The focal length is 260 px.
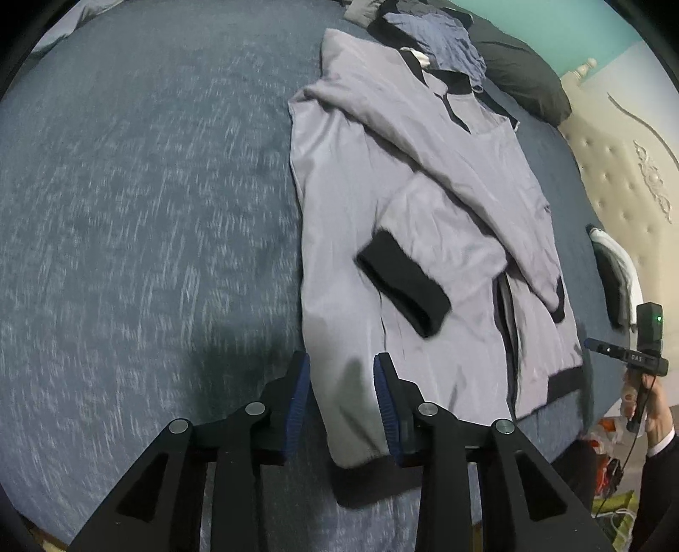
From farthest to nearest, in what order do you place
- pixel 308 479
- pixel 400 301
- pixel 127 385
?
pixel 400 301, pixel 308 479, pixel 127 385

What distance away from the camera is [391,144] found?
260 mm

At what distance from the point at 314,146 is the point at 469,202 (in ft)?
0.593

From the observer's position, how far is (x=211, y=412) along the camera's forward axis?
0.461 ft

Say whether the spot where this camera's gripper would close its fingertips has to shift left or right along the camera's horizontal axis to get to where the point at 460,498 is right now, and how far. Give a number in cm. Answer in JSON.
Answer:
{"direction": "right", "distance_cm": 2.7}

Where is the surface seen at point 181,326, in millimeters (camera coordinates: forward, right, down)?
(148, -104, 24)

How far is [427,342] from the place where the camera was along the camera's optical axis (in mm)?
218

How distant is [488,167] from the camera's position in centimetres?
32.1

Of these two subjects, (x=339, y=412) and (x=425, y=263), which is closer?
(x=339, y=412)

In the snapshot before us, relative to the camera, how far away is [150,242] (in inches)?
5.90

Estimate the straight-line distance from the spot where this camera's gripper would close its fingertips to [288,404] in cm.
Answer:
5.4

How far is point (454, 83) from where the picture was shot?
397 millimetres

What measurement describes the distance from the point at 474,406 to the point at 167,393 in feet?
0.851

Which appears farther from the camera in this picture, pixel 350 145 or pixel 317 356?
pixel 350 145

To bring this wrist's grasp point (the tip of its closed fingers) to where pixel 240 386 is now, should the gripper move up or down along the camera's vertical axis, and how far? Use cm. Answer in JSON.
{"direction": "down", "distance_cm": 2.7}

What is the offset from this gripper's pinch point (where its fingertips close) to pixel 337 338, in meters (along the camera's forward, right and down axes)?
(0.045, -0.002, -0.002)

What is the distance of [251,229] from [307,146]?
0.326 ft

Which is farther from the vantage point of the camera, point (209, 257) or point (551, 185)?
point (551, 185)

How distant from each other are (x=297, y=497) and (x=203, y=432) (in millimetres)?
131

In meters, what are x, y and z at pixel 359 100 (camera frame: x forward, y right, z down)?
(0.223, 0.020, -0.200)

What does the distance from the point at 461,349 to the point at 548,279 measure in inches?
9.83

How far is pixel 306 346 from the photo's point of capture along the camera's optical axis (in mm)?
175

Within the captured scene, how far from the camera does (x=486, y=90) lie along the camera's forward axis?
57.0 centimetres

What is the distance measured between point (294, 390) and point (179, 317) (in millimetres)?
110

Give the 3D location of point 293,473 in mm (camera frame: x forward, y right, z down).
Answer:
(149, -33, 128)

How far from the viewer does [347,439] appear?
0.532ft

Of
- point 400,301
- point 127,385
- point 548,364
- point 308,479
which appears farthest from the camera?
point 548,364
